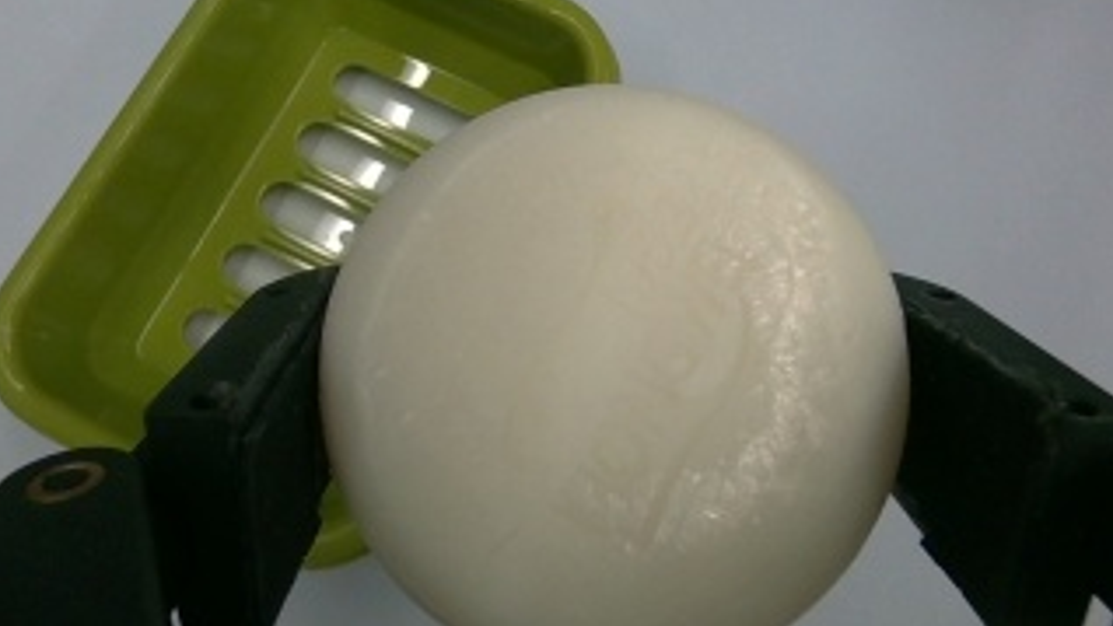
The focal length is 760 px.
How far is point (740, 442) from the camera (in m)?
0.073
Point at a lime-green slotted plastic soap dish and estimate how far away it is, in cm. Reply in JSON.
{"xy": [358, 36], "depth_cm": 19.8}
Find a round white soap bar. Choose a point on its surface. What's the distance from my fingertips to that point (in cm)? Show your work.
Where the fingertips would meet: pixel (597, 320), depth ≈ 11.4 cm
Round white soap bar: pixel (617, 358), depth ≈ 7.4 cm
Ahead = object depth - fingertip depth = 7.4 - 11.4 = -4.0 cm
Right of the fingertips ≈ -0.1 cm
Down from the fingertips ≈ 0.1 cm
Total distance = √(ahead² + right² + down²) = √((-4.0)² + (-0.1)² + 0.1²) = 4.0 cm
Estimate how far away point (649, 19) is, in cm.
21.0
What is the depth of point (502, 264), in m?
0.077
